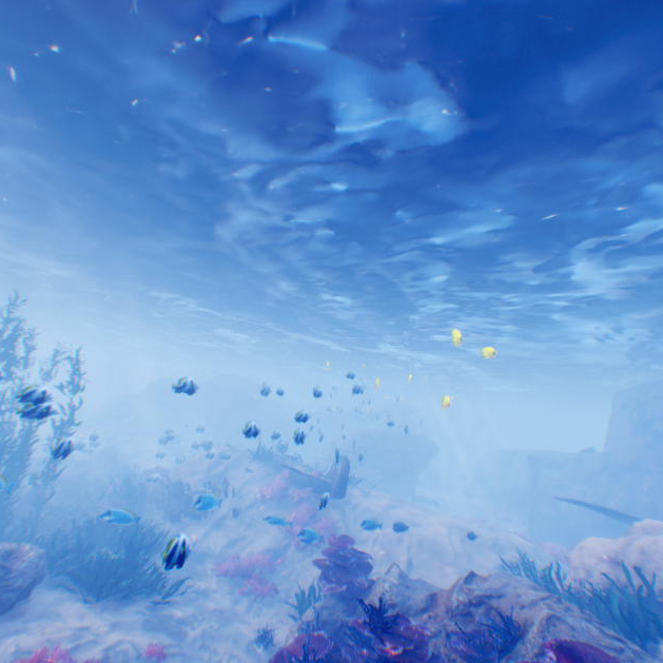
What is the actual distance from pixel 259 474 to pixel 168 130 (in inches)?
667

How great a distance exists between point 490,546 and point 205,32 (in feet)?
57.2

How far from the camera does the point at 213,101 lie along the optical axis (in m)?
8.07

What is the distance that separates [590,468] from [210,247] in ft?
88.9

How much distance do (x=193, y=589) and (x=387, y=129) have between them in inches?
552

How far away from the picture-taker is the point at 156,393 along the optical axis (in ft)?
133

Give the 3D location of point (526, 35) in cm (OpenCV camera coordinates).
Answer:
(343, -521, 597)

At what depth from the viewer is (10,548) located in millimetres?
8133

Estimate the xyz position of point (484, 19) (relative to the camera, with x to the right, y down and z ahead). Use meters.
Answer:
(2.63, -5.36, 5.83)

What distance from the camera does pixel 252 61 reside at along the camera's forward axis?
7.04 meters

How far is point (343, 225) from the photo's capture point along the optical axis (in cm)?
1234

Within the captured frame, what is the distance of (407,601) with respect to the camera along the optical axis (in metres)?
7.36

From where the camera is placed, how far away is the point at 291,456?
20.1m

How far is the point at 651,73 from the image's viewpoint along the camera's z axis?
6292 millimetres

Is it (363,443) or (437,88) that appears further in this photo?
(363,443)

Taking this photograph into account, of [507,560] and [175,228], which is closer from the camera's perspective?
[507,560]

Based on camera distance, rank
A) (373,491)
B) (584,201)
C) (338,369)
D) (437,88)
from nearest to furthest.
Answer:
(437,88), (584,201), (373,491), (338,369)

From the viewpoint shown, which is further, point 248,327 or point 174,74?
point 248,327

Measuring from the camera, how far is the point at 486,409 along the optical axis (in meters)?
72.4

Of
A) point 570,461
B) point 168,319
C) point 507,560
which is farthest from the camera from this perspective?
point 168,319

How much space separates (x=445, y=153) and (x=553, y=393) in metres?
43.2

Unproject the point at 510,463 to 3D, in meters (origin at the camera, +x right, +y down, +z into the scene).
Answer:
(17.88, 13.16, 33.52)

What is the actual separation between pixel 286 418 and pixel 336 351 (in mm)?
12662
